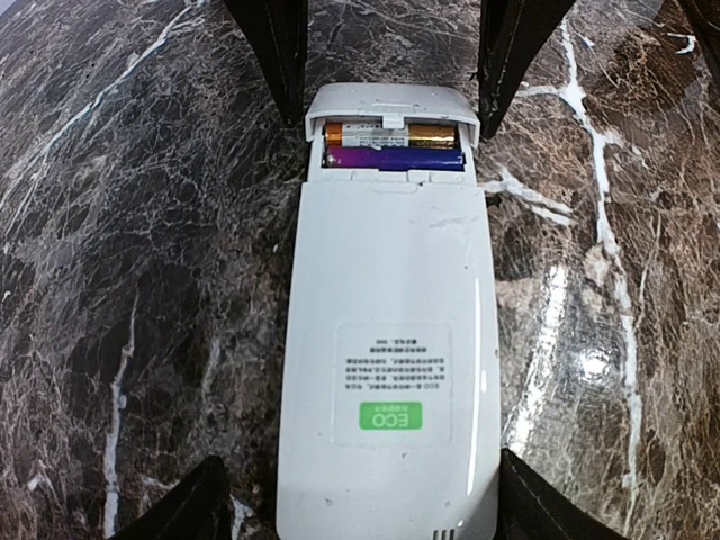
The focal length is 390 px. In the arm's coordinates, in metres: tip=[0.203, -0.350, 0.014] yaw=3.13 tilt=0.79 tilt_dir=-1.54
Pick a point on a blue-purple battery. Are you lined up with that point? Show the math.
Blue-purple battery: at (394, 158)
Spot straight below the gripper: (359, 476)
Gap right in the picture ≈ 0.012 m
Gap up in the picture ≈ 0.090 m
Picture right, in the arm's axes = (cos(yaw), sin(yaw)) = (cos(3.13), sin(3.13)) = (-1.000, 0.012)
Picture up, in the arm's axes = (-sin(yaw), cos(yaw)) = (-0.012, -1.000)
Move = gap right * picture right + gap up * picture up = 0.012 * (-1.000, 0.012) + 0.090 * (-0.012, -1.000) = (-0.013, -0.090) m
New position = tip + move = (0.203, -0.350) + (-0.013, -0.090) = (0.190, -0.440) m
Distance to move = sqrt((-0.013)^2 + (-0.090)^2) = 0.091 m
Lined up (within 0.02 m)? 0.091 >= 0.02, so no
